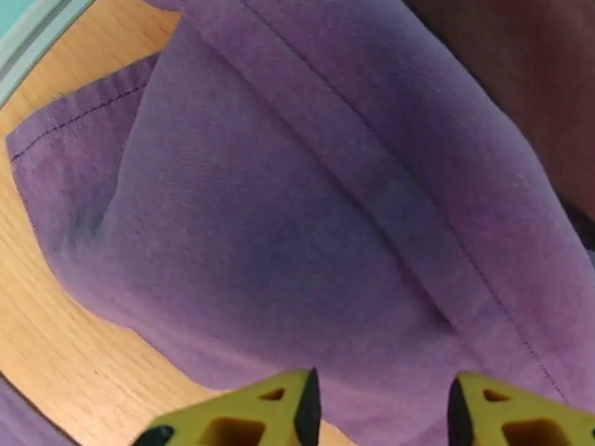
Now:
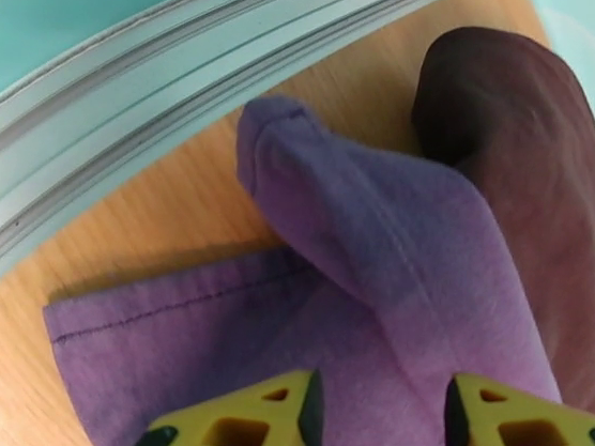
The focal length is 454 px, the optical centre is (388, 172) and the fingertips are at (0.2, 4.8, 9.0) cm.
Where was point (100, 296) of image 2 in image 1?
[39, 111]
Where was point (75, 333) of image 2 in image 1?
[25, 149]
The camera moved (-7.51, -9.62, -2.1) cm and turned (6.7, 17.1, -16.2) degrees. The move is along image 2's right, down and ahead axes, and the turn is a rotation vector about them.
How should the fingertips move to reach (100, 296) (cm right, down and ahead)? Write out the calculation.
Same point in image 1: (39, 111)
Lens distortion: too large to triangulate
Estimated depth: about 12.0 cm
Right of the camera: about -9.5 cm
Down from the camera: about 4.1 cm
Offset = (right, down, depth) - fingertips = (-9.5, 4.1, 12.0) - (0.2, 4.8, 9.0) = (-9.7, -0.7, 3.0) cm
Between the fingers? no
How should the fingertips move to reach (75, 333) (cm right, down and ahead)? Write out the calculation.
Same point in image 1: (25, 149)
Lens distortion: too large to triangulate
Estimated depth: about 11.4 cm
Right of the camera: about -10.5 cm
Down from the camera: about 5.4 cm
Offset = (right, down, depth) - fingertips = (-10.5, 5.4, 11.4) - (0.2, 4.8, 9.0) = (-10.7, 0.6, 2.4) cm
Between the fingers? no
